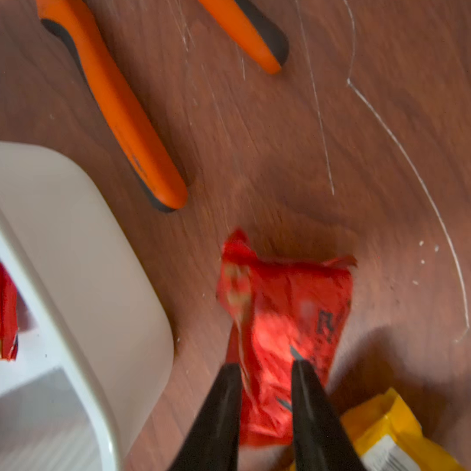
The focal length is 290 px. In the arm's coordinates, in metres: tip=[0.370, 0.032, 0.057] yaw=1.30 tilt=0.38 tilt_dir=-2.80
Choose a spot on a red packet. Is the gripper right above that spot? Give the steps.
Red packet: pixel (285, 302)
Going straight down, the gripper lands at: (279, 354)
Error right in the picture ≈ 0.002 m
Error up in the picture ≈ 0.020 m
Picture right, in the arm's axes = (cos(yaw), sin(yaw)) = (cos(1.30), sin(1.30)) = (0.267, 0.964)
Picture up, in the arm's axes = (-sin(yaw), cos(yaw)) = (-0.964, 0.267)
Move = error right * picture right + error up * picture up = 0.002 * (0.267, 0.964) + 0.020 * (-0.964, 0.267) = (-0.019, 0.007) m
Goal = tip + move = (0.370, 0.032) + (-0.019, 0.007) = (0.351, 0.039) m
Distance to move = sqrt((-0.019)^2 + 0.007^2) = 0.02025 m
Lined up (within 0.02 m)? 0.02025 >= 0.02, so no
